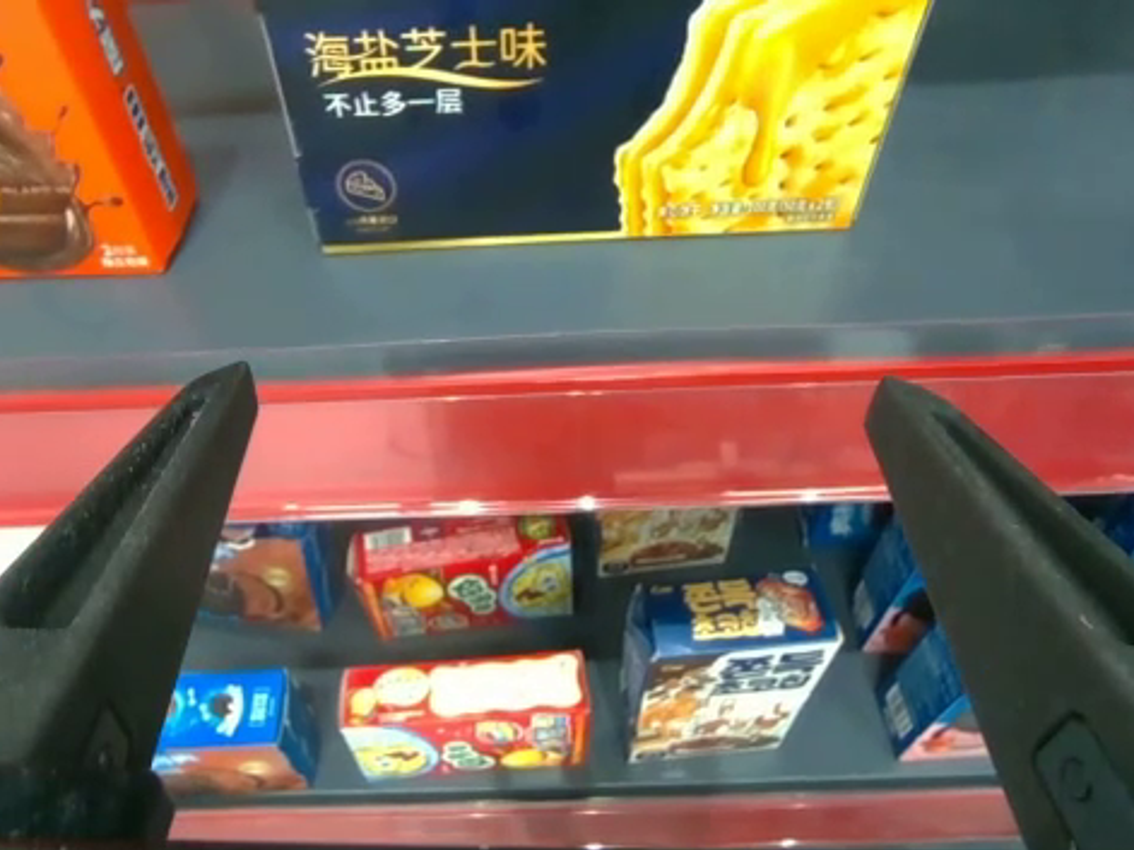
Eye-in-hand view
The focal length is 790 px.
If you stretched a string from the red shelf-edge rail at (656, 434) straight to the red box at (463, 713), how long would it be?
336 millimetres
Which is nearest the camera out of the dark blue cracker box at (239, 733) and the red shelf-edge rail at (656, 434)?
the red shelf-edge rail
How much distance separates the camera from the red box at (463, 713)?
521 millimetres
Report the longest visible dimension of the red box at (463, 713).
163 millimetres
